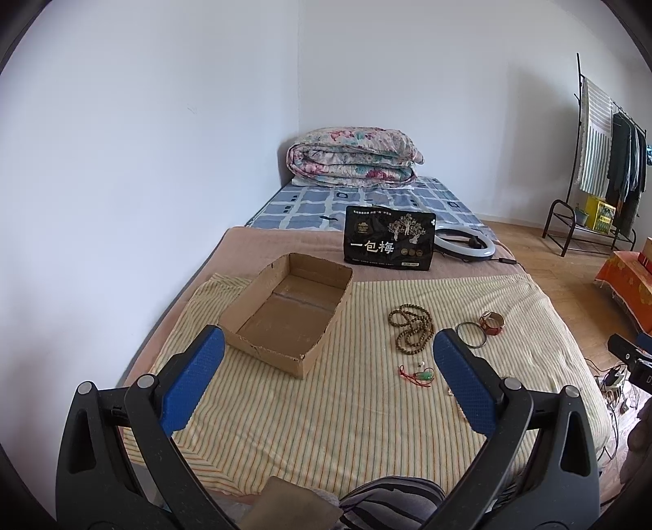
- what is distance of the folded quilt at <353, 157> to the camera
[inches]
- 50.4 in
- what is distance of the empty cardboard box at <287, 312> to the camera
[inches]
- 19.6 in
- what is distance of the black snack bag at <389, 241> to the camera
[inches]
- 24.9 in
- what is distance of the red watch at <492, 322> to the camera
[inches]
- 17.9 in
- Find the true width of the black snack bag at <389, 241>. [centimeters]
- 15.3 cm
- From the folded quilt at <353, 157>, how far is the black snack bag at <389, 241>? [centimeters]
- 81.6 cm
